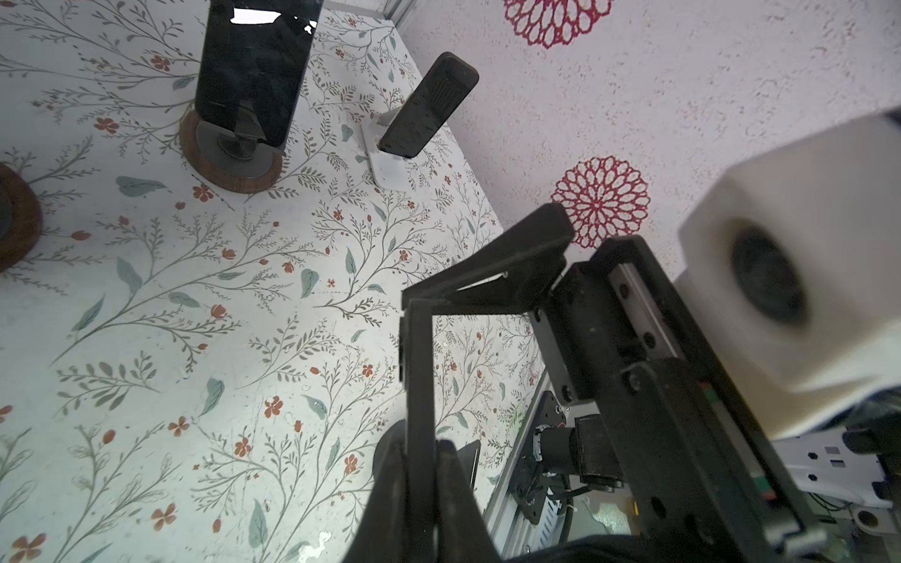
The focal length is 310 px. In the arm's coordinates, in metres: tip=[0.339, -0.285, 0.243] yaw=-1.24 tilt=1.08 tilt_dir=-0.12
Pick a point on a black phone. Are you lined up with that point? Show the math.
Black phone: pixel (452, 79)
Going straight down, the gripper lands at: (235, 451)
Gap right in the picture ~ 0.119 m
Gap up in the picture ~ 0.379 m
Picture right, in the arm's axes = (cos(yaw), sin(yaw)) = (cos(-1.24), sin(-1.24)) = (0.325, -0.946)
Picture up, in the arm's axes = (-sin(yaw), cos(yaw)) = (0.946, 0.325)
Move = gap right * picture right + gap up * picture up = 0.119 * (0.325, -0.946) + 0.379 * (0.946, 0.325) = (0.397, 0.011) m
Target = tip + move = (0.339, -0.285) + (0.397, 0.011) = (0.736, -0.274) m
Distance to move = sqrt(0.397**2 + 0.011**2) = 0.397 m
Lined up (within 0.02 m)? 0.397 >= 0.02, so no
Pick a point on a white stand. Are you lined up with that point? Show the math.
White stand: pixel (389, 165)
Going straight down, the gripper lands at: (235, 451)
Gap right in the picture ~ 0.126 m
Gap up in the picture ~ 0.363 m
Picture right, in the arm's axes = (cos(yaw), sin(yaw)) = (cos(-1.24), sin(-1.24)) = (0.325, -0.946)
Picture up, in the arm's axes = (-sin(yaw), cos(yaw)) = (0.946, 0.325)
Move = gap right * picture right + gap up * picture up = 0.126 * (0.325, -0.946) + 0.363 * (0.946, 0.325) = (0.384, -0.001) m
Target = tip + move = (0.339, -0.285) + (0.384, -0.001) = (0.723, -0.286) m
Distance to move = sqrt(0.384**2 + (-0.001)**2) = 0.384 m
Lined up (within 0.02 m)? 0.384 >= 0.02, so no
